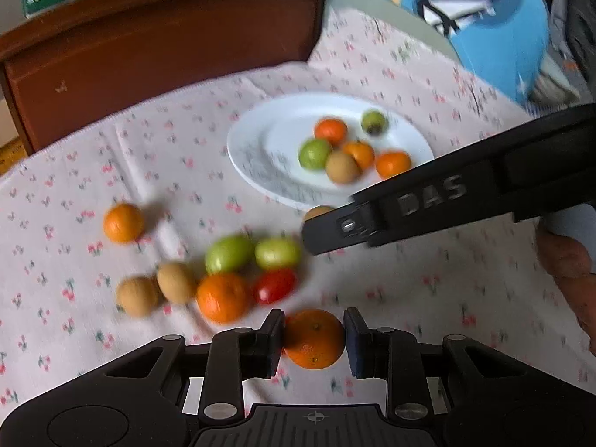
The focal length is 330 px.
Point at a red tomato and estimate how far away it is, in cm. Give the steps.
Location: (275, 285)
Edge pixels: (255, 290), (297, 282)
Apparent size = sqrt((297 - 255)^2 + (290 - 282)^2) = 43 px
True size: about 2.7 cm
Depth = focal length * true size / apparent size = 330 * 2.7 / 43 = 20.7 cm
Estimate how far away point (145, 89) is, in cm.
34.1
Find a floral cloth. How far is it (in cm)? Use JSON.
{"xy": [97, 154], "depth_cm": 28.8}
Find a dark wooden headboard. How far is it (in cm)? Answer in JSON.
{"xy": [155, 40], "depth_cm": 30.2}
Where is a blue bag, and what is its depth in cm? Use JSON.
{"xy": [468, 15], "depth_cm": 27.0}
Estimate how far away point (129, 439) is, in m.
0.046
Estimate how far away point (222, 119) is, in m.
0.344
